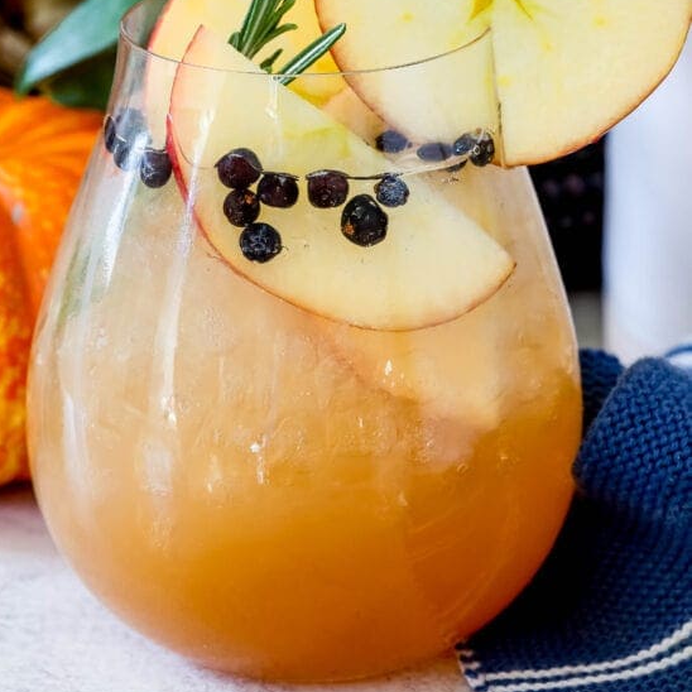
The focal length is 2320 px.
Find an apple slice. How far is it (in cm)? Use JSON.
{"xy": [312, 235], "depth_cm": 40.5}
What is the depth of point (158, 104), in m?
0.421
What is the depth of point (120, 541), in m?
0.428
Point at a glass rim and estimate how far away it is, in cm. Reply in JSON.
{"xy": [258, 71], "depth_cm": 40.7}
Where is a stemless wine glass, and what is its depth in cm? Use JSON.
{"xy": [282, 395], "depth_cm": 40.9}
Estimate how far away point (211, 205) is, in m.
0.411
